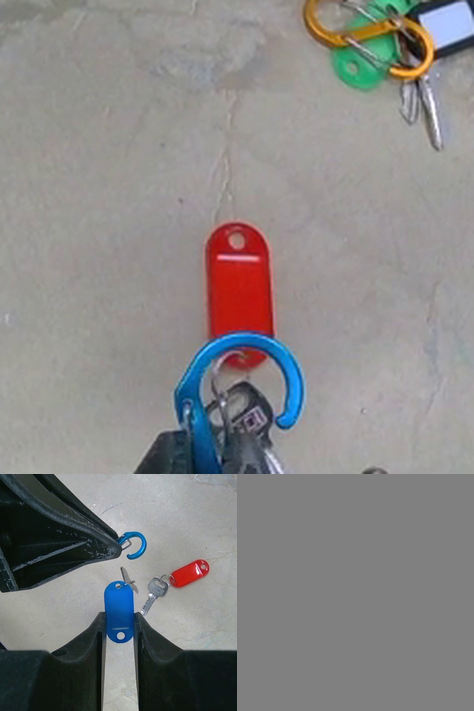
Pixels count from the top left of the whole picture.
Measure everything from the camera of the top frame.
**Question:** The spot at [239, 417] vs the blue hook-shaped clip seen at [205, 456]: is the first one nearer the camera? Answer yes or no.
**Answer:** No

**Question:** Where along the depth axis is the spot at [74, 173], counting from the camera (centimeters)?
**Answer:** Looks like 25.5 centimeters.

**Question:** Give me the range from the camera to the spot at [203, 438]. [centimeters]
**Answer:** Approximately 13.6 centimeters.

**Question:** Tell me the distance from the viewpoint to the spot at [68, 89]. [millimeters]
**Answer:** About 260 millimeters.

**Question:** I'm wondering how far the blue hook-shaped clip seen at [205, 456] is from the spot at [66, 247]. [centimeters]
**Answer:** Around 13.5 centimeters, point to point.

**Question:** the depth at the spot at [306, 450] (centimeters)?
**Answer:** The camera is 26.5 centimeters from the spot at [306, 450].

